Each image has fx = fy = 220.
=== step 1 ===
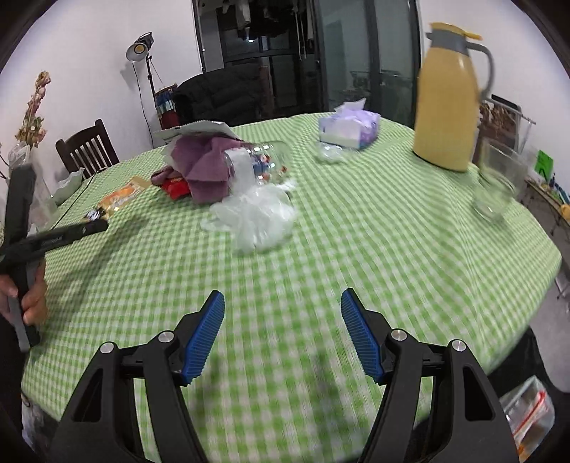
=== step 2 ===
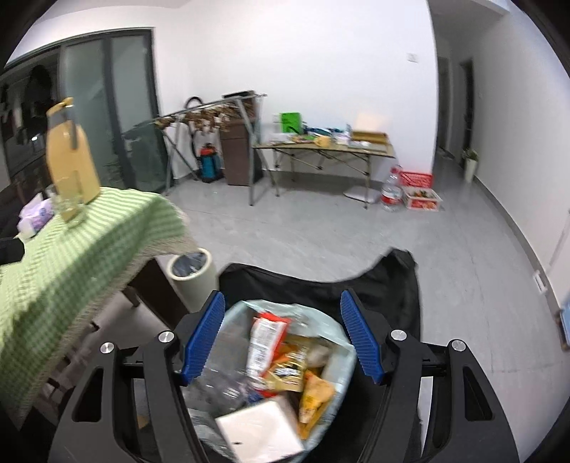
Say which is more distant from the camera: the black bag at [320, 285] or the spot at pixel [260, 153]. the spot at pixel [260, 153]
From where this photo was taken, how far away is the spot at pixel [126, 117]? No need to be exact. around 68 in
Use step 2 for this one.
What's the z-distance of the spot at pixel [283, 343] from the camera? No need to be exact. around 13 in
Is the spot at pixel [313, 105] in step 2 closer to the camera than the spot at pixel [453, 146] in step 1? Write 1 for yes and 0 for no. 0
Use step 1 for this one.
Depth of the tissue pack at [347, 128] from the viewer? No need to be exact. around 15 in
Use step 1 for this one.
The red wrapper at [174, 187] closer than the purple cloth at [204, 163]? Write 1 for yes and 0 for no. 0
